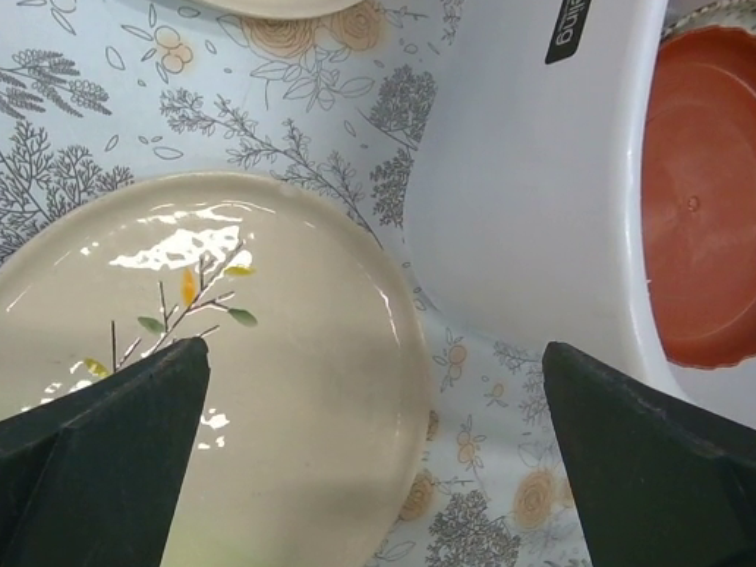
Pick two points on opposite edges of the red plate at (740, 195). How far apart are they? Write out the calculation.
Actual size ≈ 17.6 cm
Edge pixels: (740, 30), (740, 359)
Size in pixels = 359 - 30 = 329 px
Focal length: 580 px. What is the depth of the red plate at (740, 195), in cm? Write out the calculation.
Distance = focal length · actual size / size in pixels = 580 · 17.6 / 329 = 31.0 cm
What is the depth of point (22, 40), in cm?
19.9
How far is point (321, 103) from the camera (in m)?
0.266
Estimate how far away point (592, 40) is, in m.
0.197
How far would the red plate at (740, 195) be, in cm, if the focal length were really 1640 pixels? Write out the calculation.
Distance = focal length · actual size / size in pixels = 1640 · 17.6 / 329 = 87.7 cm
